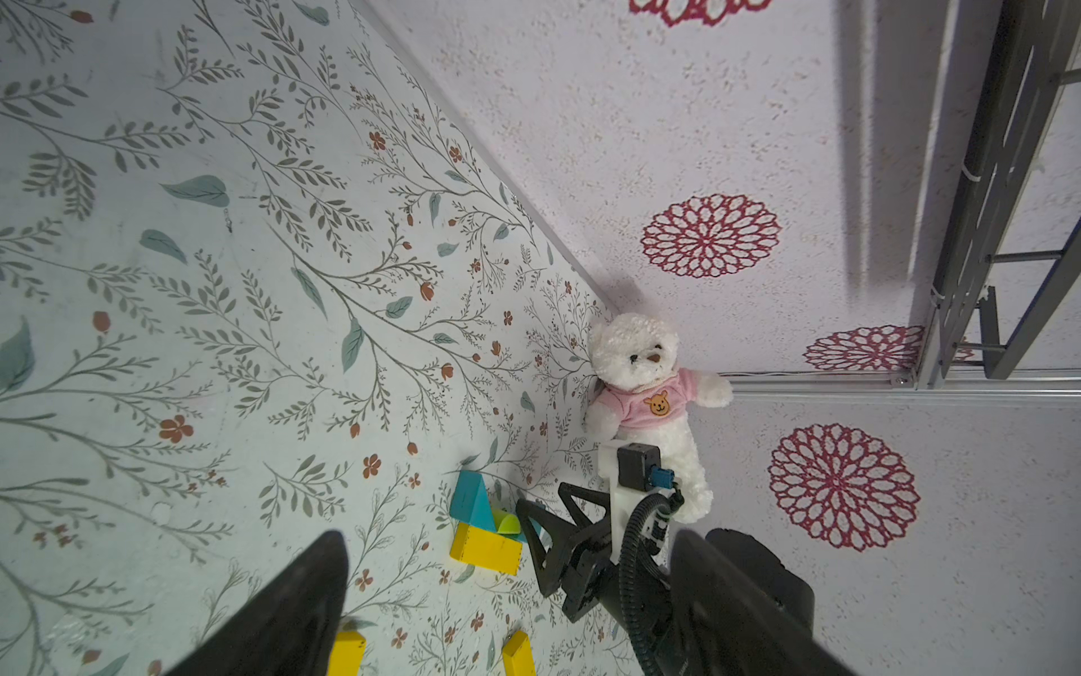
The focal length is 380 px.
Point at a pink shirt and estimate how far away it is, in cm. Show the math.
Pixel: (647, 407)
Edge pixels: (614, 410), (697, 391)
Size in the image = √((697 − 614)² + (410 − 391)²) = 85 px
Actual size ≈ 13.3 cm
Depth = focal length × actual size / size in the image = 380 × 13.3 / 85 = 59.5 cm
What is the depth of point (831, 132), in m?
0.365
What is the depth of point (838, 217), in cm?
44.7
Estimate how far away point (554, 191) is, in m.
0.517
